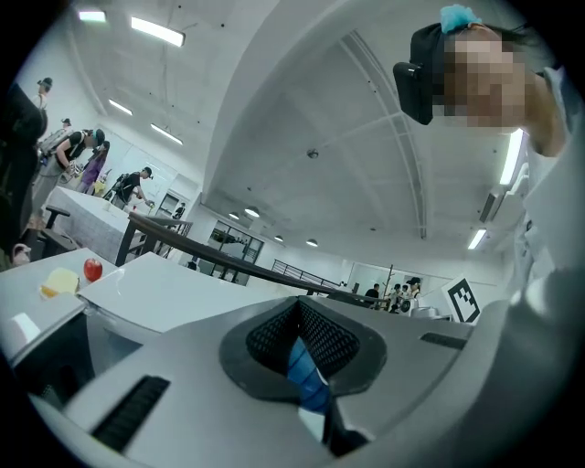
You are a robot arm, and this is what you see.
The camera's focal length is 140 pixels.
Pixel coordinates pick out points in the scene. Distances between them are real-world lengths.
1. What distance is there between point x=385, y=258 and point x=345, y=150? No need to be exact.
13 feet
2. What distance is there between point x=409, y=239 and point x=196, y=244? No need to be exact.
18 feet
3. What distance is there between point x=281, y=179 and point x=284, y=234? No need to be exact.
10 feet
